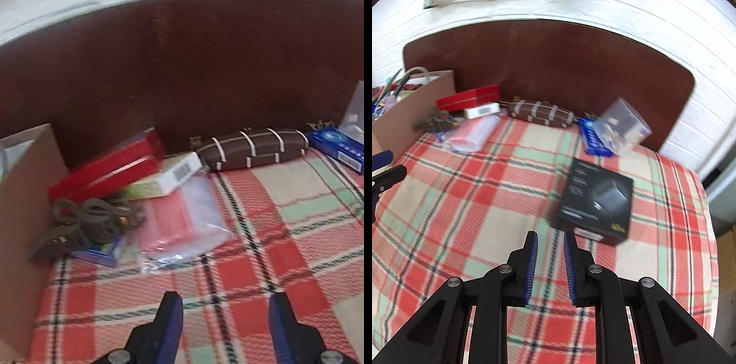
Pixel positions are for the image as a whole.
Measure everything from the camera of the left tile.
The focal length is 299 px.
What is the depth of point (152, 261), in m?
0.258
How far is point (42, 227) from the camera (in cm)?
26.1
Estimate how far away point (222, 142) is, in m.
0.346
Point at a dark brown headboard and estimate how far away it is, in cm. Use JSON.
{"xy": [177, 66], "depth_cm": 31.2}
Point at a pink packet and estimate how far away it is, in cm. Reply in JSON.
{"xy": [177, 223], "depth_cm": 26.1}
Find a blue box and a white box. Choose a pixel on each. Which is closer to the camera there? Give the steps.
Blue box: at (348, 149), depth: about 34.5 cm
White box: at (172, 174), depth: about 28.1 cm
Depths: 28.1 < 34.5
Answer: white box
